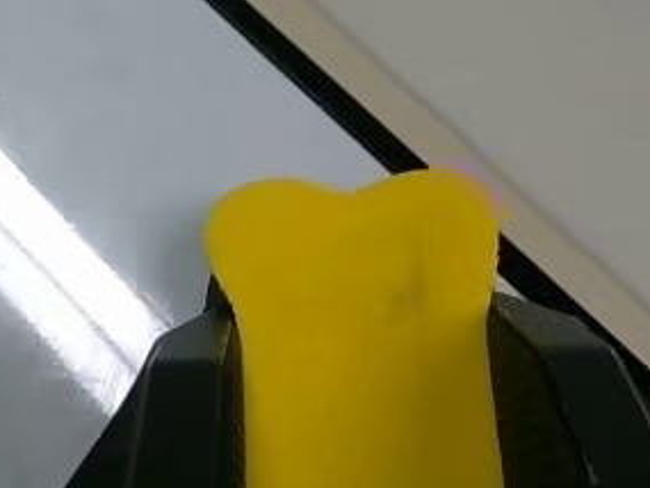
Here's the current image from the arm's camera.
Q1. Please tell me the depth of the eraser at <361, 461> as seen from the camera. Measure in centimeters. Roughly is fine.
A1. 9 cm

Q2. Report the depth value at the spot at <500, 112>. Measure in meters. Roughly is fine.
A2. 0.14 m

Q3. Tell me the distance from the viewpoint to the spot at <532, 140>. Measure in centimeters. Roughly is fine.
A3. 14 cm

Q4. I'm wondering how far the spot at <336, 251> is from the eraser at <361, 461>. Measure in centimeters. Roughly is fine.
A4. 2 cm

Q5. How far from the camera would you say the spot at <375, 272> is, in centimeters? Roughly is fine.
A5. 10 cm

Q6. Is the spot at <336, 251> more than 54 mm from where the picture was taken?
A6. Yes

